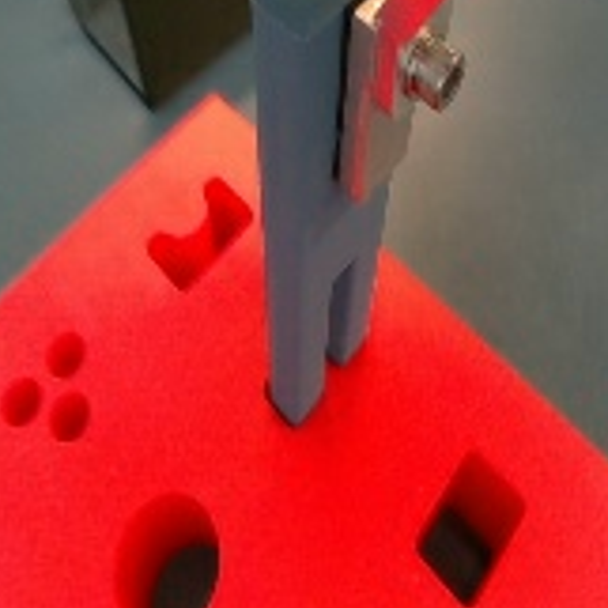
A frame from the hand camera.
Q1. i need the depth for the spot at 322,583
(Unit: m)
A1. 0.194 m

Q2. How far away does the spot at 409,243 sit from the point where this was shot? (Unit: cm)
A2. 30.4 cm

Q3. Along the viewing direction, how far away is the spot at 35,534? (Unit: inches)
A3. 8.0 in

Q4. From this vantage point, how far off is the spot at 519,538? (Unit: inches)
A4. 7.8 in

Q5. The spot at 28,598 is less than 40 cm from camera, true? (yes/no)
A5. yes

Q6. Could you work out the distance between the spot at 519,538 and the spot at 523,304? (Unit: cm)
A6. 11.4 cm

